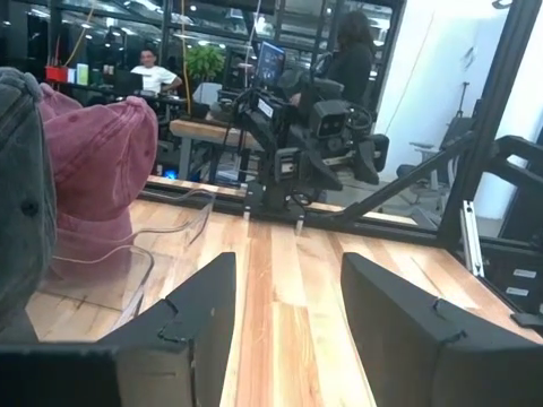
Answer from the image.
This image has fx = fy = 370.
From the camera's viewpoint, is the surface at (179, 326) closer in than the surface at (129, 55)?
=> yes
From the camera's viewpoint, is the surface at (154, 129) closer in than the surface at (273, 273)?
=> yes
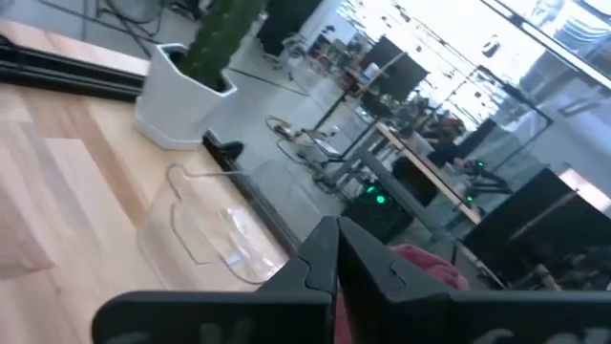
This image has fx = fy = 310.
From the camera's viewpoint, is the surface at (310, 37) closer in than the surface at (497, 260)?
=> no
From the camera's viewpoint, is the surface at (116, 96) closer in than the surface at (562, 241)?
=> yes
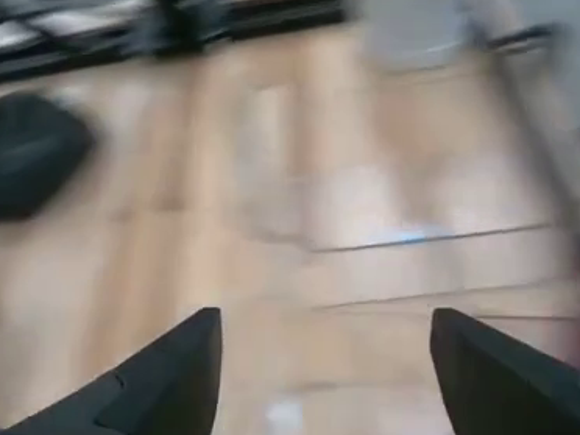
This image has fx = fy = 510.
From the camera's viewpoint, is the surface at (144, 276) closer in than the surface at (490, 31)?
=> yes
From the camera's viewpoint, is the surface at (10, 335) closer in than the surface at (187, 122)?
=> yes
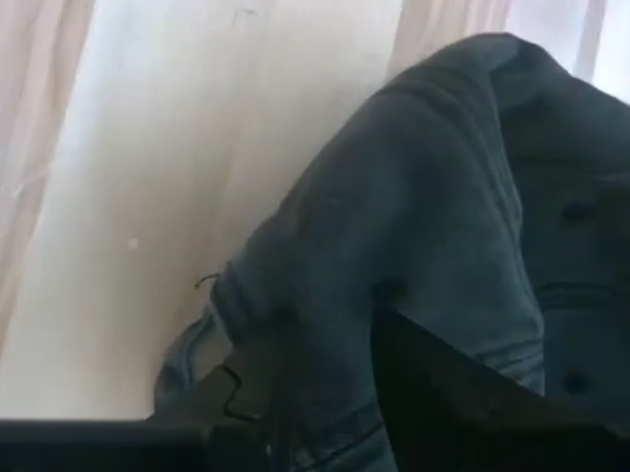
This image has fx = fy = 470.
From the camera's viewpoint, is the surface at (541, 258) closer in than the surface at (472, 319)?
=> no
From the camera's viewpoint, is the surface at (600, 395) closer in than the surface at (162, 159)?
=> no
